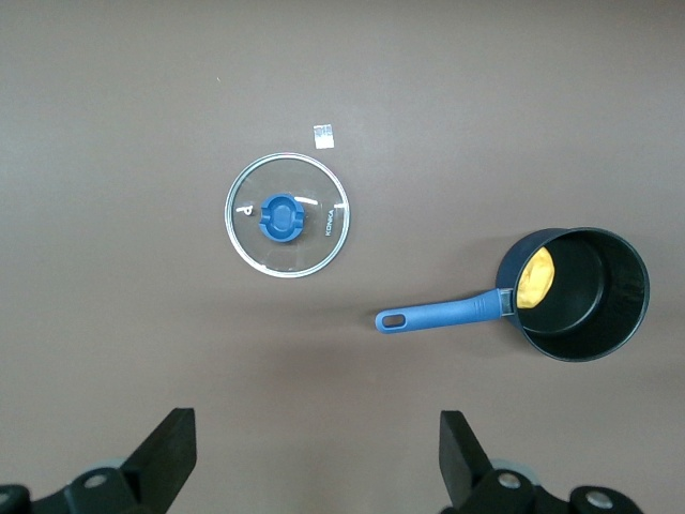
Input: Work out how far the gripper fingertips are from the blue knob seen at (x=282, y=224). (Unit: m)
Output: 0.389
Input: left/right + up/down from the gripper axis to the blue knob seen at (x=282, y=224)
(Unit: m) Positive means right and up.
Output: [-0.072, 0.077]
